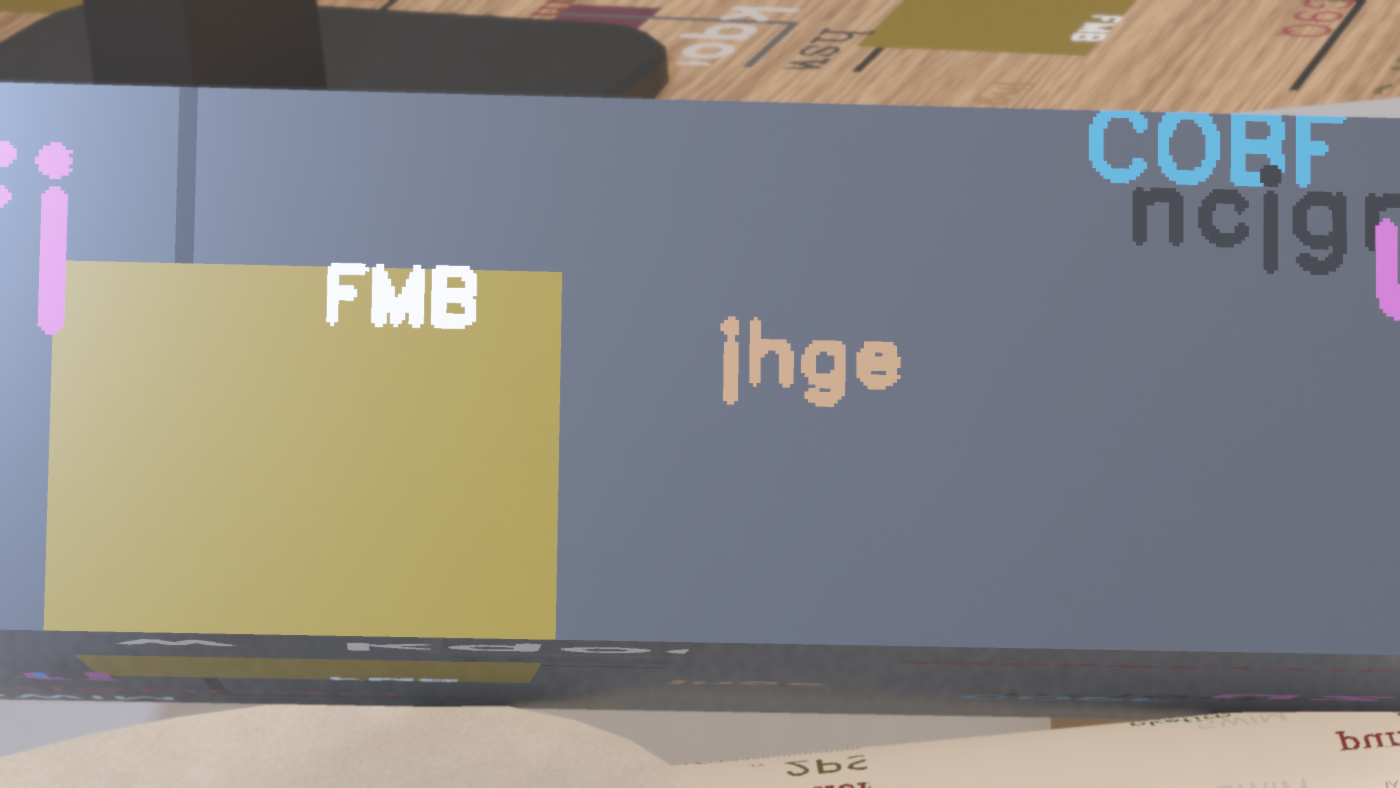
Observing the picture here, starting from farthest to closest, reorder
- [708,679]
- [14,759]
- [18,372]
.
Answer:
[14,759] > [708,679] > [18,372]

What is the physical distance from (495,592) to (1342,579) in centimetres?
8.8

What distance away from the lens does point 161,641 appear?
1.629 ft

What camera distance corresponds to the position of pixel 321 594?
1.581 ft

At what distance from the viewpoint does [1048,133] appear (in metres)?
0.492

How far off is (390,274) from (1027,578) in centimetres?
7.3

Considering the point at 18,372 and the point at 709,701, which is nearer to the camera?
the point at 18,372

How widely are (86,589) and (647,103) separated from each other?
7.7 cm

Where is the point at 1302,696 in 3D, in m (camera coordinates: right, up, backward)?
(0.075, -0.037, -0.580)

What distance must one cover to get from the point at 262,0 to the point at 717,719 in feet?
0.984

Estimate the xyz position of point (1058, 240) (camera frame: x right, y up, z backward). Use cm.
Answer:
(3.8, 1.6, -49.1)

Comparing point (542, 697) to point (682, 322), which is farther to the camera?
point (542, 697)

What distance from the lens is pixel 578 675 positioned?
1.820 feet

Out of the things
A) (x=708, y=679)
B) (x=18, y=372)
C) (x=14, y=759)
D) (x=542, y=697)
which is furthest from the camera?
(x=14, y=759)

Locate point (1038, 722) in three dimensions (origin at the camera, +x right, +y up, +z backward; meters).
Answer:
(0.055, -0.054, -0.763)

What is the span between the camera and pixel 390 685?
586 mm

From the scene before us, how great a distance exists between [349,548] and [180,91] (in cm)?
5.1

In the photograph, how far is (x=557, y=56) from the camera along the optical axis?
1087mm

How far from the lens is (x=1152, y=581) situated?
1.600 ft

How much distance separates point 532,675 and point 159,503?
0.086 meters

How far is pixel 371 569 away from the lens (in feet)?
1.583

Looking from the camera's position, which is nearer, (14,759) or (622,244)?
(622,244)

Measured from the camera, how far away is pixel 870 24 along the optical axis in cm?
112.2
